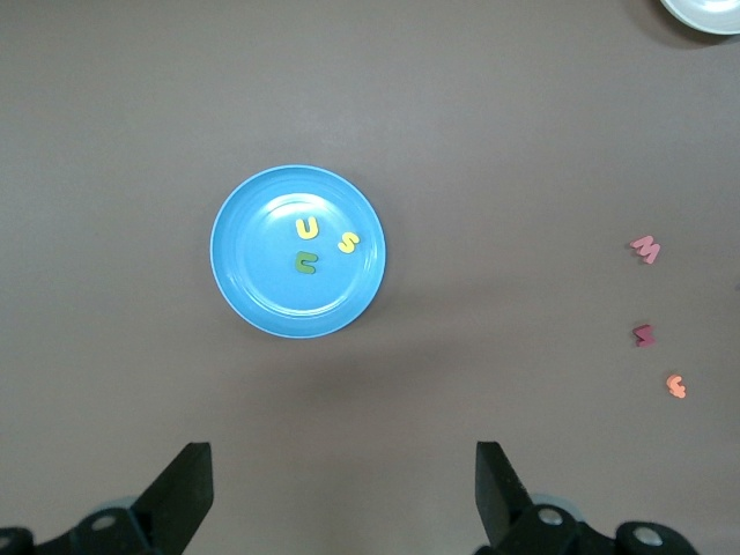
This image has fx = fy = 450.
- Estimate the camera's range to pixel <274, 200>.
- 51.1 centimeters
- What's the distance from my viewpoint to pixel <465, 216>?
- 53.4 centimeters
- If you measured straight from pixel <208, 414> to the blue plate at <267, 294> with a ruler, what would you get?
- 17.5 centimeters
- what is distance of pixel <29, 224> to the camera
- 51.1 centimeters
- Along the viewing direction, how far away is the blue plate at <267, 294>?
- 52.9 centimeters
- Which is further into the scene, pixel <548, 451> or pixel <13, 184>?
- pixel <548, 451>
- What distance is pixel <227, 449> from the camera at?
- 56.8 centimeters
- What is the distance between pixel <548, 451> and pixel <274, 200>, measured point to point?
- 47.5 centimeters
